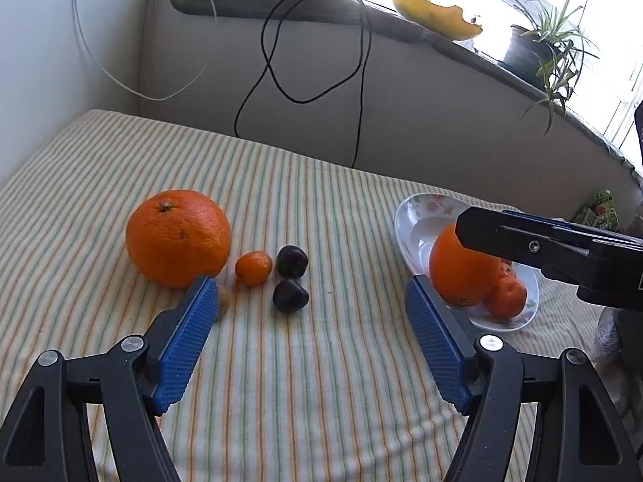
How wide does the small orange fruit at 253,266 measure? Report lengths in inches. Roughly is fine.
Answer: Around 1in.
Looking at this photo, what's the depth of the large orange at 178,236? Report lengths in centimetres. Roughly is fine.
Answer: Around 18cm.
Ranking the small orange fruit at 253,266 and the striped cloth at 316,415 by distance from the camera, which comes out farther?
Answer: The small orange fruit.
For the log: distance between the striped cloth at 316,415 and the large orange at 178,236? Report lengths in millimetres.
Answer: Around 136mm.
